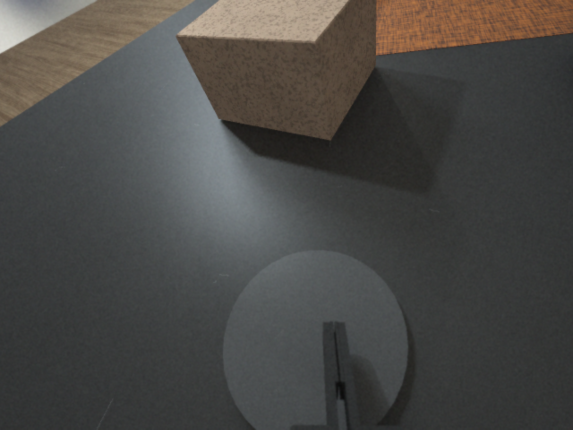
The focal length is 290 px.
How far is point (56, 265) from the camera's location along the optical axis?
8.49 inches

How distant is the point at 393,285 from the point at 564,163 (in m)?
0.131

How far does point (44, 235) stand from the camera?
23.7cm

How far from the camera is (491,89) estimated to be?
0.210 metres

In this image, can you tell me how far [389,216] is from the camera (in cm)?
17.1

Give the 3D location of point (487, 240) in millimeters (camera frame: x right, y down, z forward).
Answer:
(109, 14, 148)

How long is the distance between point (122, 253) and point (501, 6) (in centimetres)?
40.3

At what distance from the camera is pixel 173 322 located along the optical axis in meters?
0.168

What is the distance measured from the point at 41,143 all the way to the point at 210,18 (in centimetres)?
23.4

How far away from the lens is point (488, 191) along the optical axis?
163 millimetres

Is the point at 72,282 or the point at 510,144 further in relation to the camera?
the point at 72,282

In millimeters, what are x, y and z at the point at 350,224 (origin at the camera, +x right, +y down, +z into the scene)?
(40, 6, 175)

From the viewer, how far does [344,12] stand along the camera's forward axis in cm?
18.1

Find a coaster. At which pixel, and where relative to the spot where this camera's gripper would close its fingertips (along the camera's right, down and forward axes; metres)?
(292, 343), offset (-0.018, 0.011, 0.011)

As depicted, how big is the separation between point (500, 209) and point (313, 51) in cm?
14.0

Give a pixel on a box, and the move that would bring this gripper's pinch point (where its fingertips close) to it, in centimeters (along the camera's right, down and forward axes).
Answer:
(283, 61), offset (-2.3, -14.9, 5.4)

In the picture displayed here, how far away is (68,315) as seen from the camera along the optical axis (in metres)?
0.189
